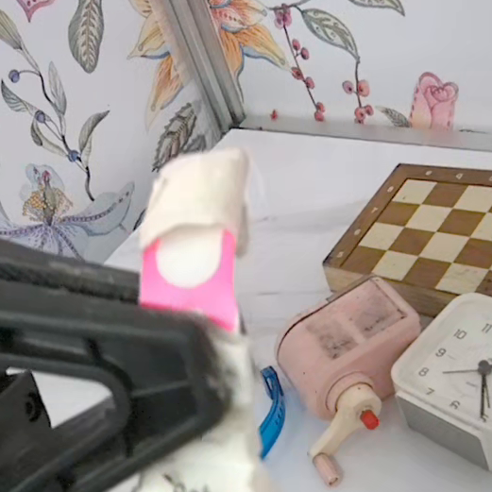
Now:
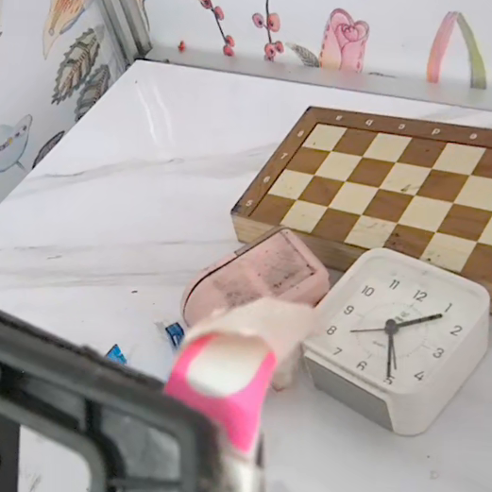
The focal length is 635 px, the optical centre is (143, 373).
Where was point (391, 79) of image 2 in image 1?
[483, 135]
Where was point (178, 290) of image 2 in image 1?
[273, 336]
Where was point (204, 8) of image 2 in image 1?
[296, 79]
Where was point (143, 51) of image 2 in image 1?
[237, 121]
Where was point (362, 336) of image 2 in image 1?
[454, 377]
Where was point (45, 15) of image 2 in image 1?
[148, 94]
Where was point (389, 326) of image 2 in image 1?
[482, 367]
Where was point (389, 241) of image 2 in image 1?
[481, 286]
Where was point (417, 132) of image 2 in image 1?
out of view
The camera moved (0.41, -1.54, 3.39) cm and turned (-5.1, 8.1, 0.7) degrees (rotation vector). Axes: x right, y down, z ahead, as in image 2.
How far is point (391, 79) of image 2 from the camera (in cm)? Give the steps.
In image 1: (483, 135)
Lens distortion: small, but non-square pixels can throw off triangulation
Depth ≈ 58.5 cm
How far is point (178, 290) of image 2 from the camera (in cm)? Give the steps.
In image 1: (273, 336)
Lens distortion: small, but non-square pixels can throw off triangulation
Depth ≈ 50.4 cm
